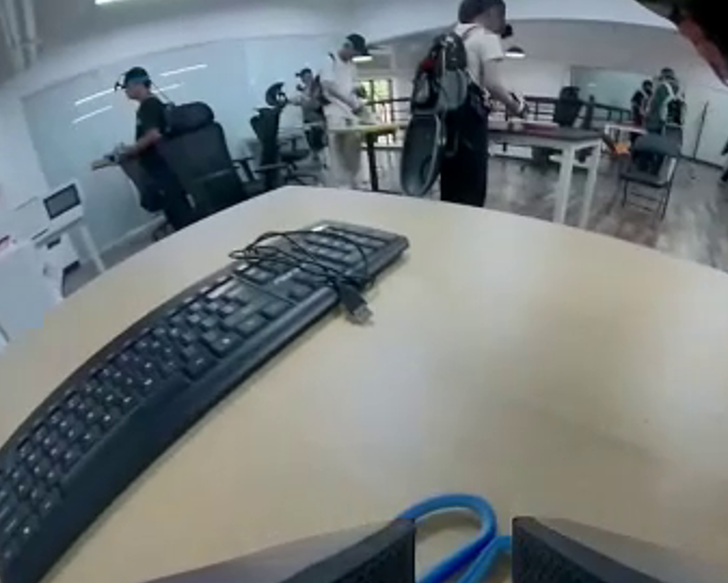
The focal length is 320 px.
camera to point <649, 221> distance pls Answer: 2214 millimeters
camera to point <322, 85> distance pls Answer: 3139 millimeters
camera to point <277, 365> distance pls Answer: 239 millimeters
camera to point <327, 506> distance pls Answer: 139 millimeters
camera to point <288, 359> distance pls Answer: 243 millimeters
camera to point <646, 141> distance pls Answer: 2328 millimeters
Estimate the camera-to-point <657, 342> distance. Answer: 177 millimeters
